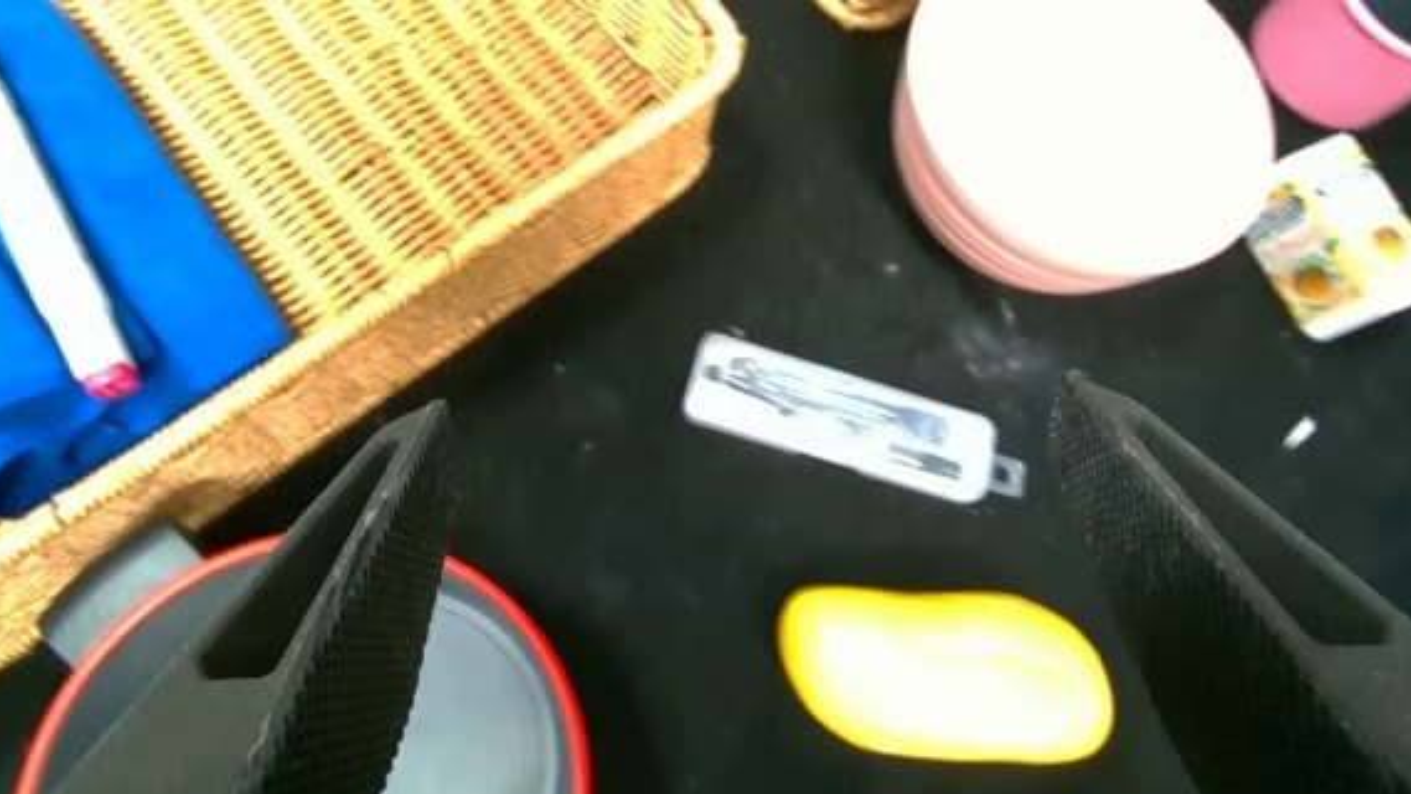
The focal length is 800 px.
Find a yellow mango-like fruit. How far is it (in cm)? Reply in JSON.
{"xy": [938, 673], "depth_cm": 26.7}
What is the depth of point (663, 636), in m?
0.30
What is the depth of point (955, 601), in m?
0.29
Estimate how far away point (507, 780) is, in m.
0.28
